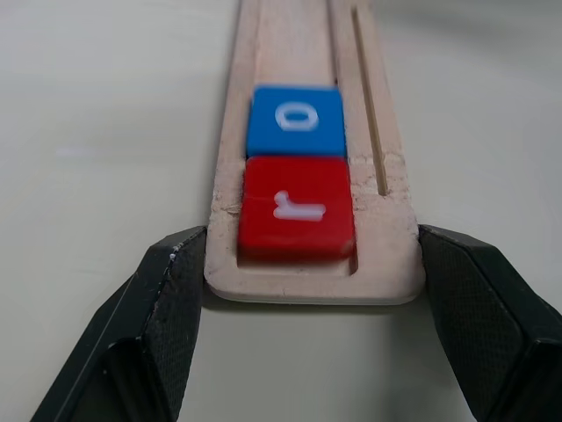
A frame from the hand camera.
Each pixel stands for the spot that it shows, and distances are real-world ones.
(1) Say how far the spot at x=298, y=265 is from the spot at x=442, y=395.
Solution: 44 mm
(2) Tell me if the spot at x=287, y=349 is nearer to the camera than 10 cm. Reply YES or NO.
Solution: YES
